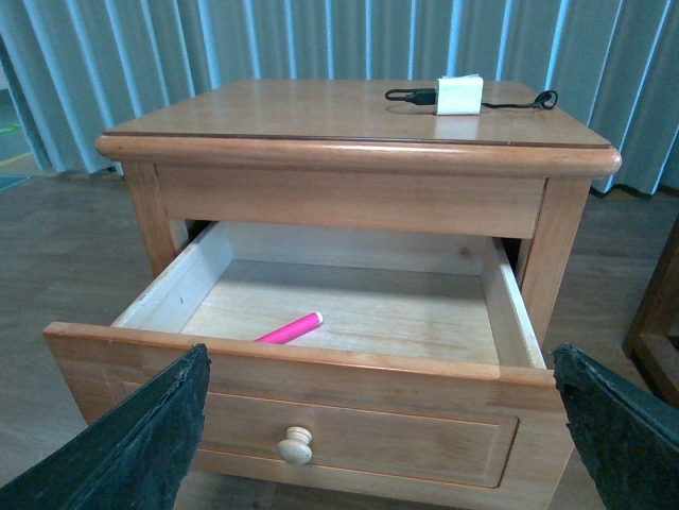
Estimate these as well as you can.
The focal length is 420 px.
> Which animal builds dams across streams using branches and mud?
Beavers build dams across streams using branches and mud.
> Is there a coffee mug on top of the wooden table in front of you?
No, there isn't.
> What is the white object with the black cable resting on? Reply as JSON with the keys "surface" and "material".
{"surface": "tabletop", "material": "wood"}
> Is point (138, 53) farther from the camera than point (484, 196)? Return a boolean.
True
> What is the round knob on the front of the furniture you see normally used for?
Pulling the drawer open
> I'm trying to figure out if the open drawer at (350, 364) or the pink marker at (289, 328) is closer to the camera. Which?
open drawer
